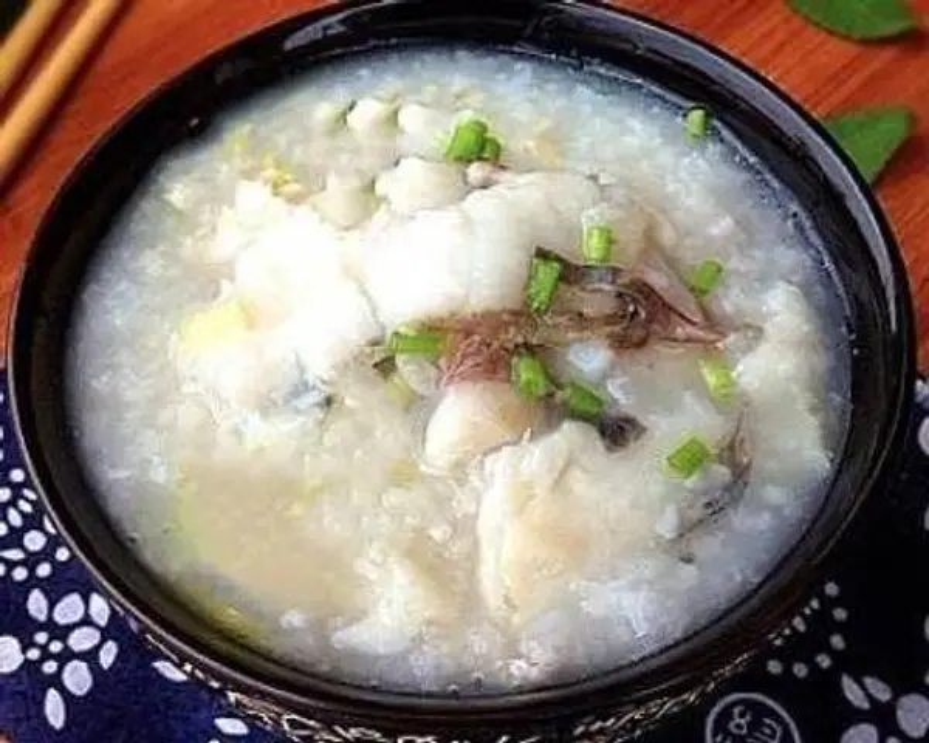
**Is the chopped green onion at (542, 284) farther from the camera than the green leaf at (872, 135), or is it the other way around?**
The green leaf.

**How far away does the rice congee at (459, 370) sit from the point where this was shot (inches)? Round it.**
21 inches from the camera.

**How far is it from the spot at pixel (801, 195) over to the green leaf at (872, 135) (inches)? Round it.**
I get 4 inches.

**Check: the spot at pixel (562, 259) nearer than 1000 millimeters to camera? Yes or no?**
Yes.

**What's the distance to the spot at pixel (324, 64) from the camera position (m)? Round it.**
It's 0.61 meters away.

